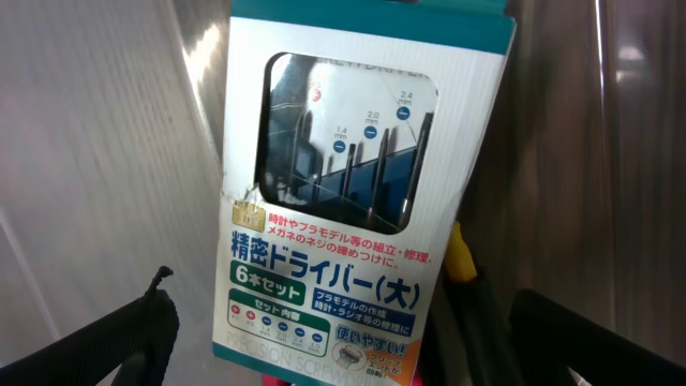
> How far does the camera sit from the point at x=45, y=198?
17.8 cm
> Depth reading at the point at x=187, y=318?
18.4 cm
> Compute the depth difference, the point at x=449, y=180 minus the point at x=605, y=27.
-2.9 cm
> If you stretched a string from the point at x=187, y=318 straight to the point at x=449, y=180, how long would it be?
16.0 cm
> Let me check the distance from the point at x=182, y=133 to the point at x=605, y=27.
17.4 cm
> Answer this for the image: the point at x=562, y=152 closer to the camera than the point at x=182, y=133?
Yes
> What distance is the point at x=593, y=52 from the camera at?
12.7 cm
